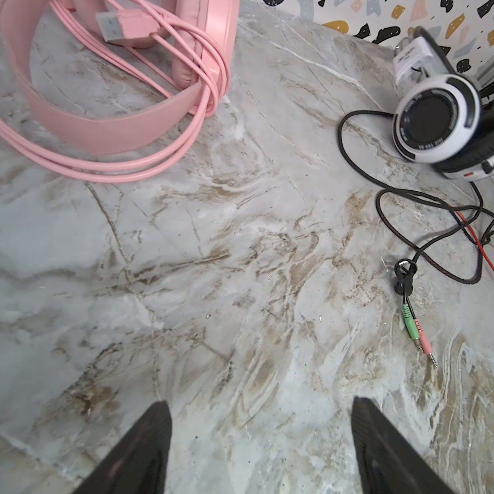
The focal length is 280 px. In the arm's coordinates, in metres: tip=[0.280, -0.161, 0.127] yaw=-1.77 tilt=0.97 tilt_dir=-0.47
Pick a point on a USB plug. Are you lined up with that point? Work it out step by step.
USB plug: pixel (111, 26)
Where the gripper would land if lowered straight down: (198, 413)
Gap right in the image: about -0.101 m
Gap up in the image: about 0.241 m
Image right, in the arm's axes = (cos(yaw), sin(yaw)) = (cos(-1.77), sin(-1.77)) = (-0.198, -0.980)
Image up, in the arm's axes = (-sin(yaw), cos(yaw)) = (0.980, -0.198)
Move = gap right * image right + gap up * image up = -0.101 * (-0.198, -0.980) + 0.241 * (0.980, -0.198) = (0.256, 0.051) m
Goal = tip + move = (0.280, -0.161) + (0.256, 0.051) = (0.536, -0.110) m
Length of the move = sqrt(0.256^2 + 0.051^2) = 0.261 m
Lined up (within 0.02 m)? 0.261 >= 0.02, so no
